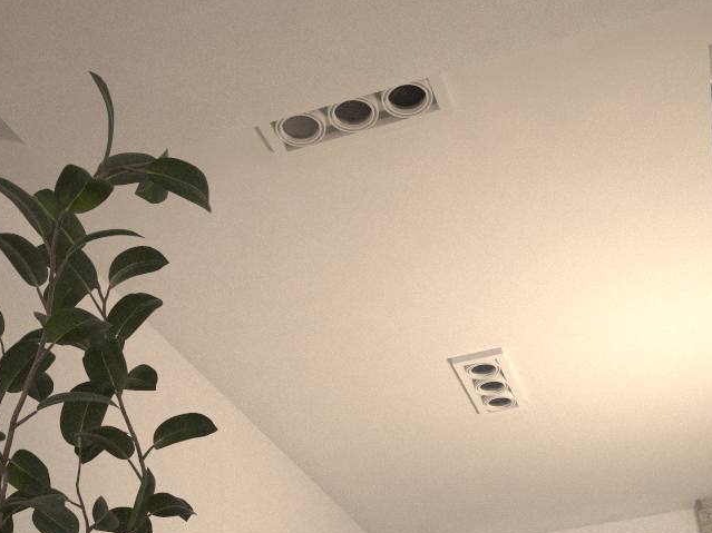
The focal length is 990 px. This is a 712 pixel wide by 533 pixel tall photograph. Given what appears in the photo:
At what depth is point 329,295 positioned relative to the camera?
14.3 feet

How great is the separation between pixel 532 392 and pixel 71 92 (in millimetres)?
2965

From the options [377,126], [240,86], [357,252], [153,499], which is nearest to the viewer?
[153,499]

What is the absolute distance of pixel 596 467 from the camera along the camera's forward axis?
605 centimetres

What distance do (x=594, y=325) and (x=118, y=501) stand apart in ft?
7.60

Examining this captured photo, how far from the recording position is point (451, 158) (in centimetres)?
367

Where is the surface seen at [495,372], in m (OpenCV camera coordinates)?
(0.70, 0.53, 4.92)

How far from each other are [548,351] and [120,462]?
2.13 meters

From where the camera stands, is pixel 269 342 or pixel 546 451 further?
pixel 546 451

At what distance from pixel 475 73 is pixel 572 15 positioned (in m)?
0.44

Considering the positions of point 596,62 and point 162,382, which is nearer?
point 596,62

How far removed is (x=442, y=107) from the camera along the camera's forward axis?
3412mm

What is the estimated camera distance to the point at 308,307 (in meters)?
4.44

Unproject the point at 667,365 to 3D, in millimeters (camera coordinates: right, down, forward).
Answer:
(1610, 508, 5012)

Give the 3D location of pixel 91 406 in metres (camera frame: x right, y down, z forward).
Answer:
(-0.75, 0.40, 2.83)

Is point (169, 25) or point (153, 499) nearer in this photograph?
point (153, 499)

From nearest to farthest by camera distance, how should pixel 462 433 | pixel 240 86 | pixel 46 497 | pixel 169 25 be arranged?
pixel 46 497
pixel 169 25
pixel 240 86
pixel 462 433

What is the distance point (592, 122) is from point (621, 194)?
44 centimetres

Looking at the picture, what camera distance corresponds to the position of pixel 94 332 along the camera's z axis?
7.15 feet

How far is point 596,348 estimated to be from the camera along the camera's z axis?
191 inches

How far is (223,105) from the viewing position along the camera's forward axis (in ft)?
10.6

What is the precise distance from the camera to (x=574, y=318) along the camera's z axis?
4.61 m

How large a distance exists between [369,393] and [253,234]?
1.45 m
